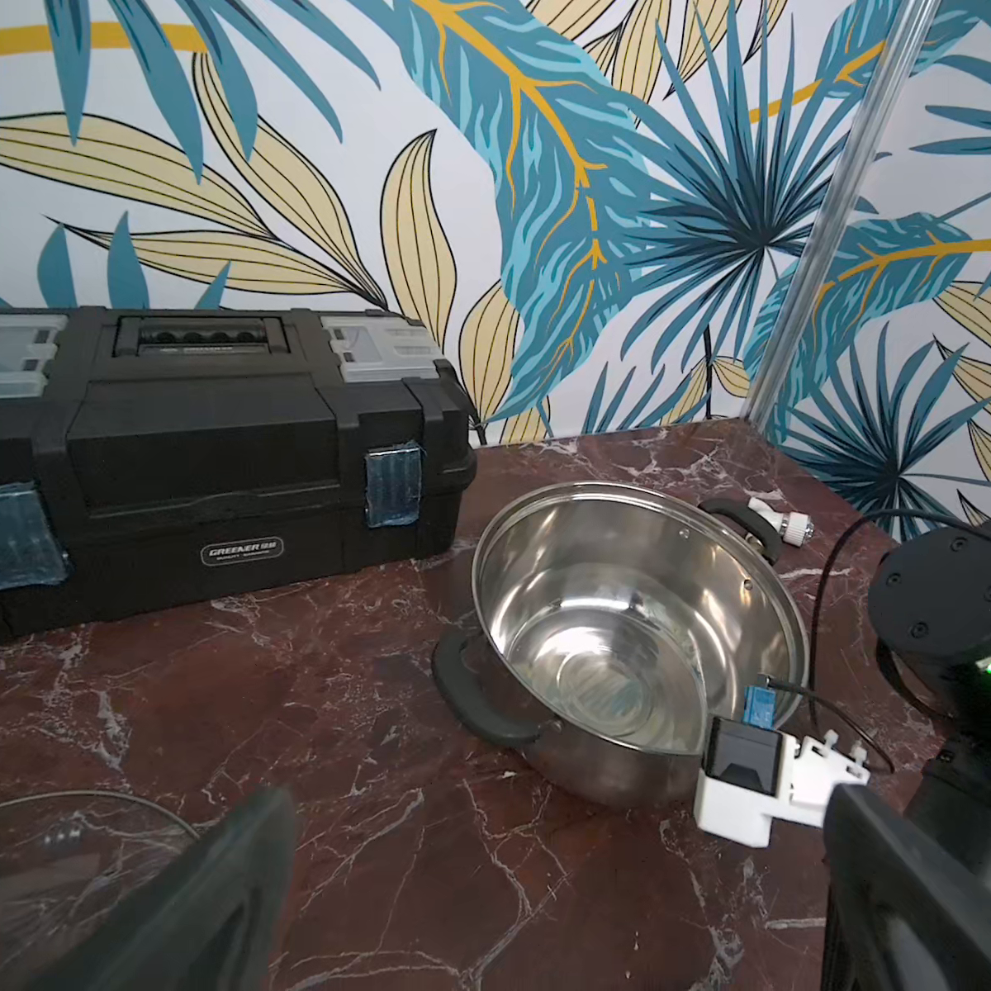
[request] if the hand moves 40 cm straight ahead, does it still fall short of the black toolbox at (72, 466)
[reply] no
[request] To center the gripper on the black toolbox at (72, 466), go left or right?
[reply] left
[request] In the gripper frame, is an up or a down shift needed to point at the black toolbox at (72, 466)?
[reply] down
